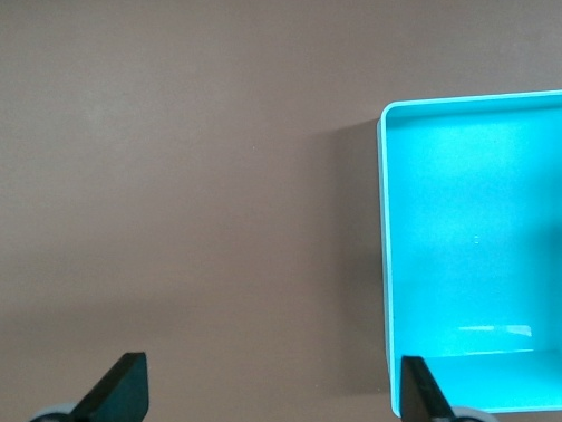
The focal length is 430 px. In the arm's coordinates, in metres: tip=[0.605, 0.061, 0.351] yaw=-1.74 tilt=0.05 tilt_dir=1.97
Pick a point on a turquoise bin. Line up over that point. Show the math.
Turquoise bin: pixel (512, 192)
Spot straight below the gripper: (307, 216)
Error right in the picture ≈ 0.239 m
Error up in the picture ≈ 0.028 m
Picture right, in the arm's axes = (cos(yaw), sin(yaw)) = (cos(-1.74), sin(-1.74)) = (-0.168, -0.986)
Picture up, in the arm's axes = (-sin(yaw), cos(yaw)) = (0.986, -0.168)
Move = error right × picture right + error up × picture up = 0.239 × (-0.168, -0.986) + 0.028 × (0.986, -0.168) = (-0.013, -0.240) m
Target = tip + move = (0.605, 0.061) + (-0.013, -0.240) = (0.592, -0.179) m
Distance to move = √((-0.013)² + (-0.240)²) = 0.240 m
Lined up already (within 0.02 m)? 0.240 ≥ 0.02, so no
